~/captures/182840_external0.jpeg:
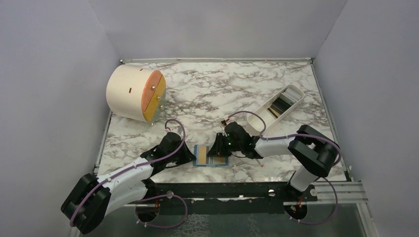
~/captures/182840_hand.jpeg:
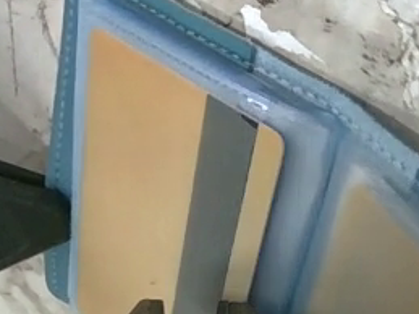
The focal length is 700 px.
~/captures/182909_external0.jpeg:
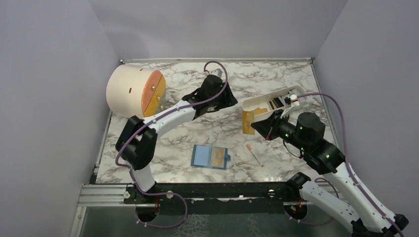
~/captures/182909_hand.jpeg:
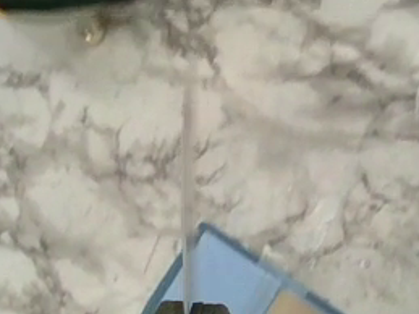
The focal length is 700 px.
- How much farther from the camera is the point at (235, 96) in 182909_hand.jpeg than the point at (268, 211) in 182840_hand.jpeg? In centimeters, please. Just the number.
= 38.8
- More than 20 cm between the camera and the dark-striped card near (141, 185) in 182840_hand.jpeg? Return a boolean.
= false
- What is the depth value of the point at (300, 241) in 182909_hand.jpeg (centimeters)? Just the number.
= 44.3
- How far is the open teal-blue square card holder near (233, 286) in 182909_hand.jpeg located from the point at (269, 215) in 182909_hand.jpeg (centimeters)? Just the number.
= 5.3
